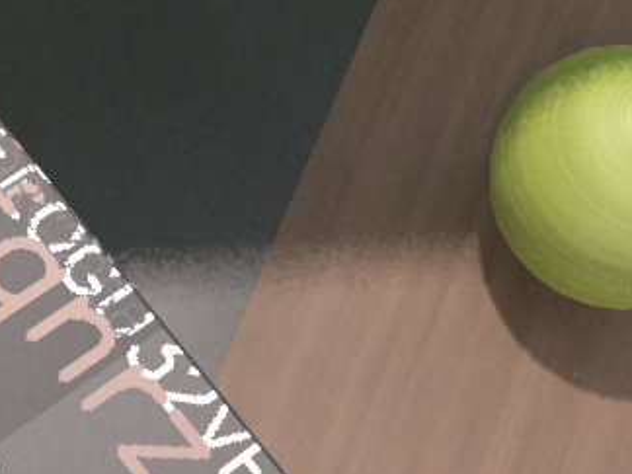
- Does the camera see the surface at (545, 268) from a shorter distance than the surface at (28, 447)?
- No.
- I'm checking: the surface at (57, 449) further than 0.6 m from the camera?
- No.
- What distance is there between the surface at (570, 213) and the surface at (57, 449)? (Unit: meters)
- Around 0.253 m.
